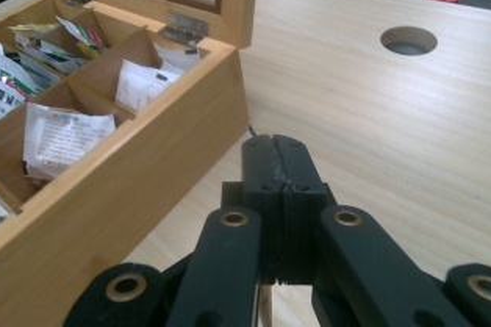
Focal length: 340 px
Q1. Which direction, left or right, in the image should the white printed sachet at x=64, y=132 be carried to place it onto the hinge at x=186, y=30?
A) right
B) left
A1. A

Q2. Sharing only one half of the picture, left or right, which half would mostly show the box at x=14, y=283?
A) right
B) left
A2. B

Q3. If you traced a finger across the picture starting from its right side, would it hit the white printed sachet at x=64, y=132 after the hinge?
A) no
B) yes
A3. B

